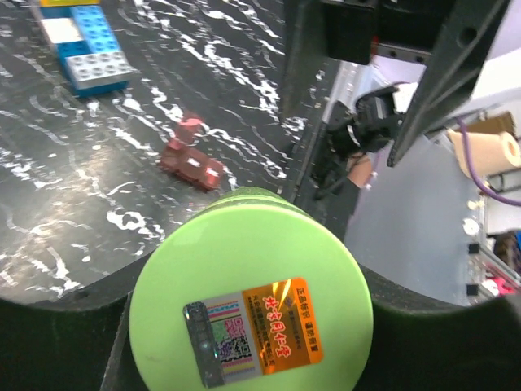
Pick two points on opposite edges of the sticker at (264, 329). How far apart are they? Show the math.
Physical size ~ 2.5 cm
Edges: (193, 347), (314, 318)
Size in the image = sqrt((314 - 193)**2 + (347 - 318)**2) = 124 px
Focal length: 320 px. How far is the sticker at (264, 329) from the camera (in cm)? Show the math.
Distance from the camera = focal length * physical size / size in the image = 320 * 2.5 / 124 = 6.5 cm
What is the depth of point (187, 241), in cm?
6.2
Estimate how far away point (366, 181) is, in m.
0.641
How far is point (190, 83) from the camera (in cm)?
48.6
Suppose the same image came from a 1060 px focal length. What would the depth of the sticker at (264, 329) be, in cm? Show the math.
Distance from the camera = focal length * physical size / size in the image = 1060 * 2.5 / 124 = 21.4 cm
